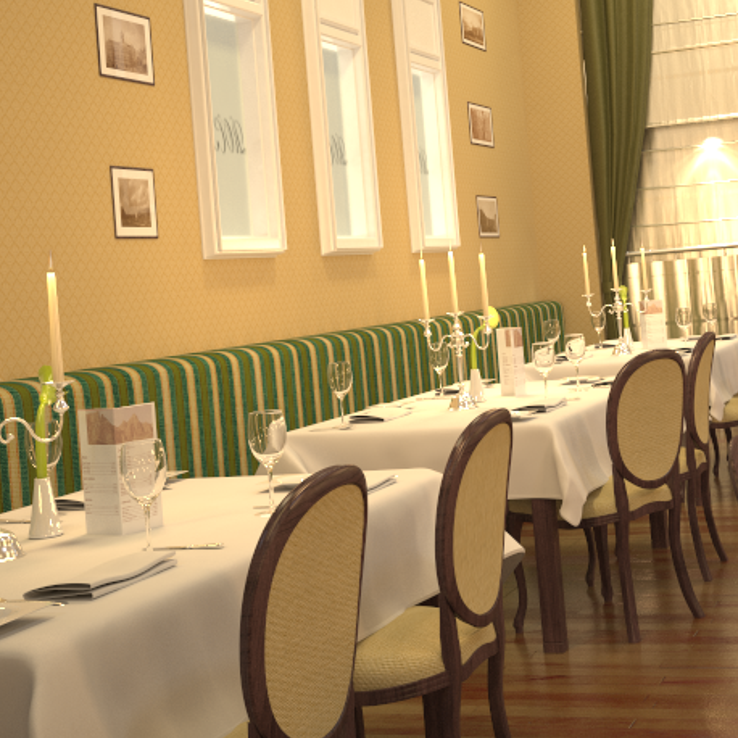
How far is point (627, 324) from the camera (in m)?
8.225
